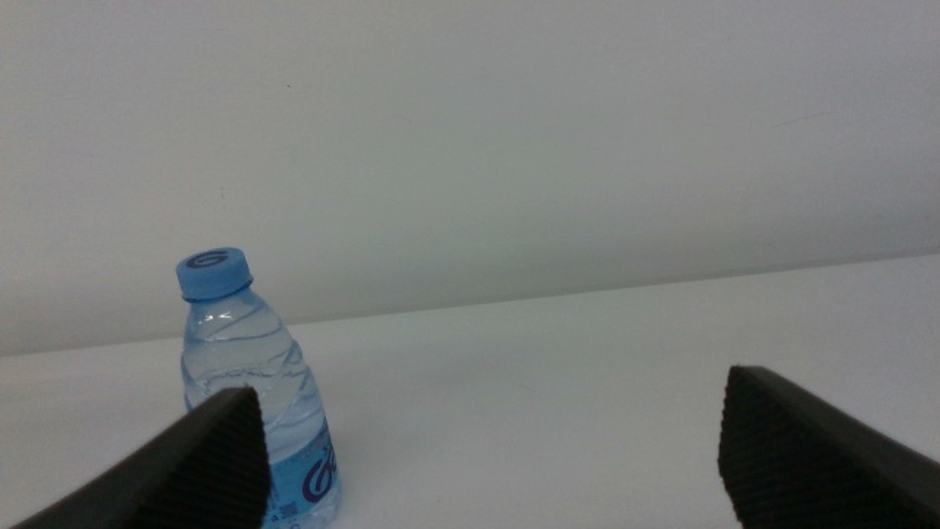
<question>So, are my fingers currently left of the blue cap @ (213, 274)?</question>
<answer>No</answer>
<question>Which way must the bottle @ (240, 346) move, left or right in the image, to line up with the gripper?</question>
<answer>Right</answer>
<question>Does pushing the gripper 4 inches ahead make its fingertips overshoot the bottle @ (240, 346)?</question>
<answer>No</answer>
